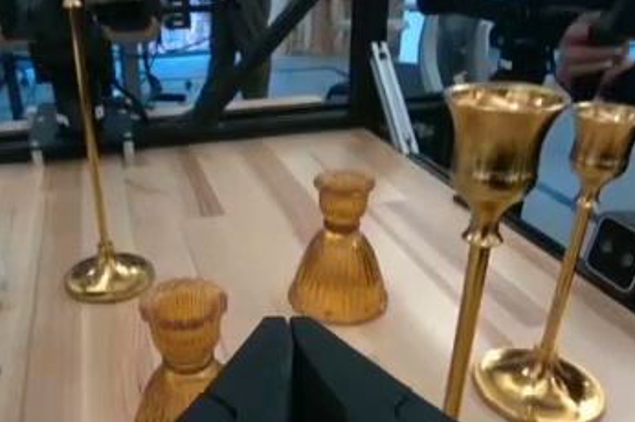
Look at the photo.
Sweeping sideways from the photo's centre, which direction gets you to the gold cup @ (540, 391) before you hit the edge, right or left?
right
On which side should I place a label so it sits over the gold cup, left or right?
right
